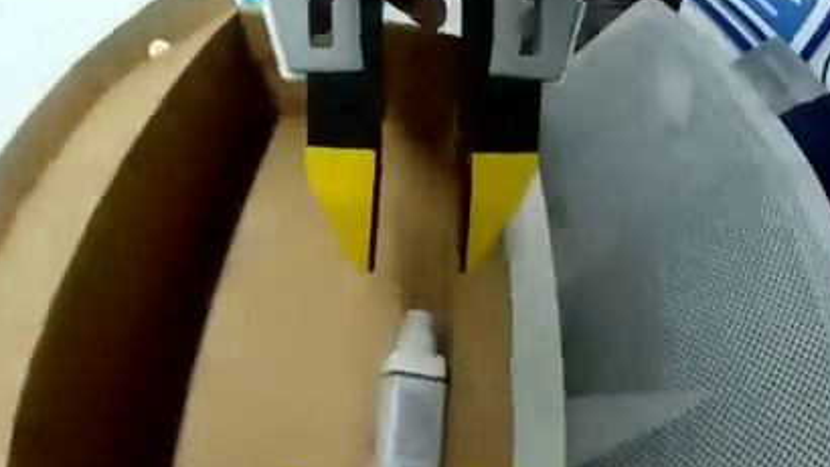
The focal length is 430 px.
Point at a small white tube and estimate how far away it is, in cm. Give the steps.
Location: (407, 439)
Endpoints: (377, 430), (442, 439)
Size in the image = √((442 - 377)² + (439 - 430)²) = 66 px
True size ≈ 2.7 cm
Distance from the camera = focal length × true size / size in the image = 430 × 2.7 / 66 = 17.6 cm
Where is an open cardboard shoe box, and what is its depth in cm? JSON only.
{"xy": [110, 273], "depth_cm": 14.5}
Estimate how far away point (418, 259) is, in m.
0.24
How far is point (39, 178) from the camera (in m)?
0.21
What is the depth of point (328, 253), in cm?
23.8
